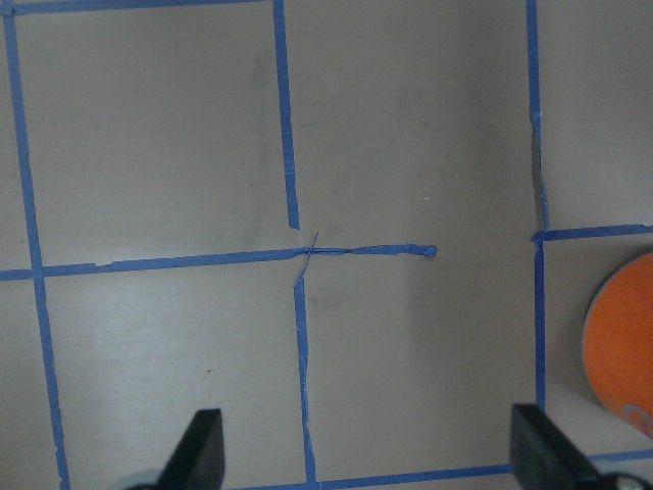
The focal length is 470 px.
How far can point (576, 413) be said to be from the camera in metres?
0.477

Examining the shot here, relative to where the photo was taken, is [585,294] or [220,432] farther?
[585,294]

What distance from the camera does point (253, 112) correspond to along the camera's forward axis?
1.437ft

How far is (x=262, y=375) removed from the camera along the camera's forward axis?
1.510ft

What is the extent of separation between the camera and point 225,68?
17.07 inches

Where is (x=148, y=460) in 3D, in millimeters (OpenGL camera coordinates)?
(-176, -210, -463)

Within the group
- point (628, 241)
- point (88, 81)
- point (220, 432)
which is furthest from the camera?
point (628, 241)

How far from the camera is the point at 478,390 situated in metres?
0.471

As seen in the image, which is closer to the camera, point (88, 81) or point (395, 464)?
point (88, 81)

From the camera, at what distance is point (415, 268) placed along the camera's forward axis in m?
0.457

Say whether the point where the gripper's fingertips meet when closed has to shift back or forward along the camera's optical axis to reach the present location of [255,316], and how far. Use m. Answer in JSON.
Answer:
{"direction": "forward", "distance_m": 0.294}

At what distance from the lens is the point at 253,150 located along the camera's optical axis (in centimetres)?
44.1

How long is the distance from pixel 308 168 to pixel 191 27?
16.6 centimetres

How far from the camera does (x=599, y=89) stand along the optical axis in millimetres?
449

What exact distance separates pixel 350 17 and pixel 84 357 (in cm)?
40.5

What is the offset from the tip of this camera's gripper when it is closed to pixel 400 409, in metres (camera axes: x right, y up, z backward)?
(0.060, -0.104, -0.309)

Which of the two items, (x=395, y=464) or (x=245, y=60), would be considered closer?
(x=245, y=60)

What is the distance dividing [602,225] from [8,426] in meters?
0.608

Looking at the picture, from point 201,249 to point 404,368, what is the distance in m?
0.227

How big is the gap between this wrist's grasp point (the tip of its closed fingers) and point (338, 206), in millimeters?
304

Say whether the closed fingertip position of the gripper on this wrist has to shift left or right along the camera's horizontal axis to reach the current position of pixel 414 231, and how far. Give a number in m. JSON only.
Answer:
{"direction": "right", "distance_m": 0.071}

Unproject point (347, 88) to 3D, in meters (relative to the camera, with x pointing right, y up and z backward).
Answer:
(0.018, 0.147, -0.440)

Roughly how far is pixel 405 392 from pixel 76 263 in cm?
33.9

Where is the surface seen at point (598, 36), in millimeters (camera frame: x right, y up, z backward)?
(256, 199, -445)

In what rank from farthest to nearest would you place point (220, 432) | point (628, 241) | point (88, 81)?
1. point (628, 241)
2. point (88, 81)
3. point (220, 432)

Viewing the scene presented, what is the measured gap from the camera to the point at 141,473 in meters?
0.464

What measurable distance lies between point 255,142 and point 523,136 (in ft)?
0.833
